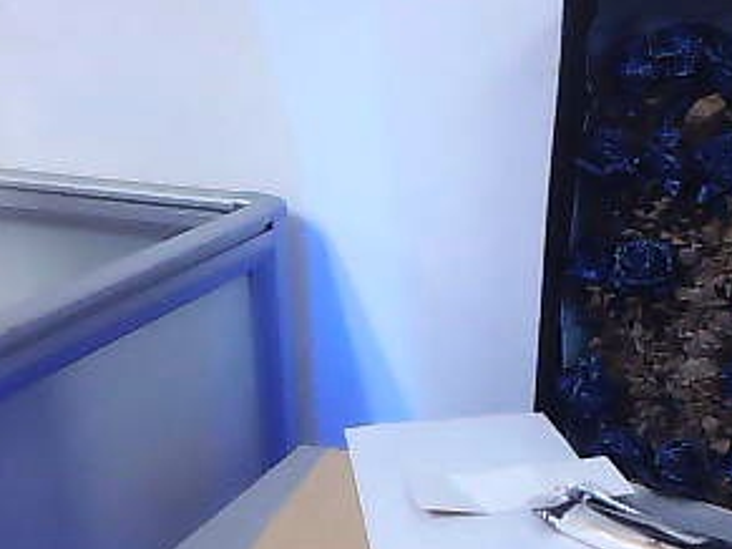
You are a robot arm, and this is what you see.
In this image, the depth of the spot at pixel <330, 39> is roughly 1.02 meters.
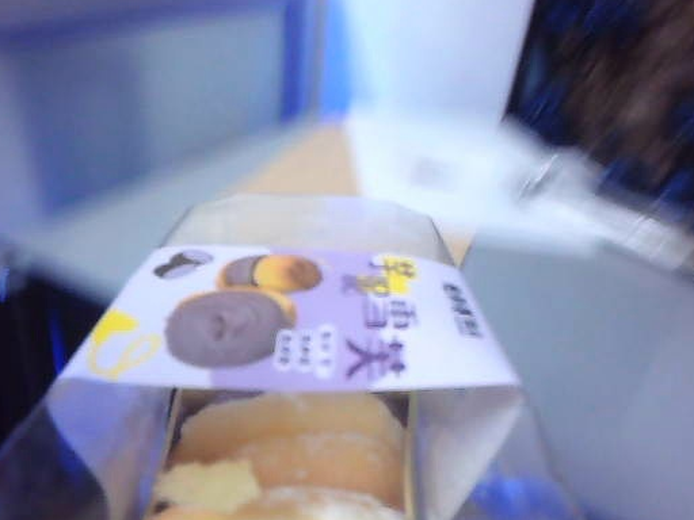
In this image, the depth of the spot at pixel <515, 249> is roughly 0.34 meters.
